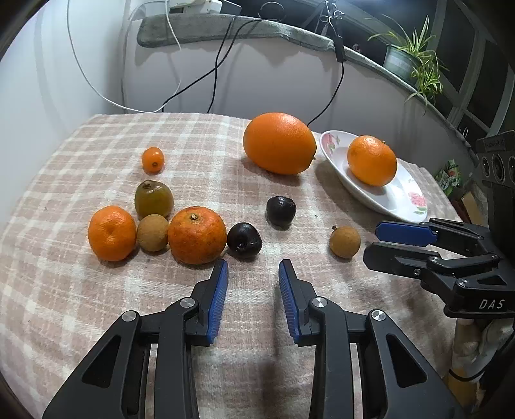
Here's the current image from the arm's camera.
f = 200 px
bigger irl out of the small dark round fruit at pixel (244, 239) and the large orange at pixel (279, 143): the large orange
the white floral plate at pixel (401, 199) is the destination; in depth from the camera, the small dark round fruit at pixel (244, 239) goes farther
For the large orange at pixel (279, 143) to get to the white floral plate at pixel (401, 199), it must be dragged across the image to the right.
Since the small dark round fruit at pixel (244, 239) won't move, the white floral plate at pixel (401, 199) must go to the left in the image to meet it.
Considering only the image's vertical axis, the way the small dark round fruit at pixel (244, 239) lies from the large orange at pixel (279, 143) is down.
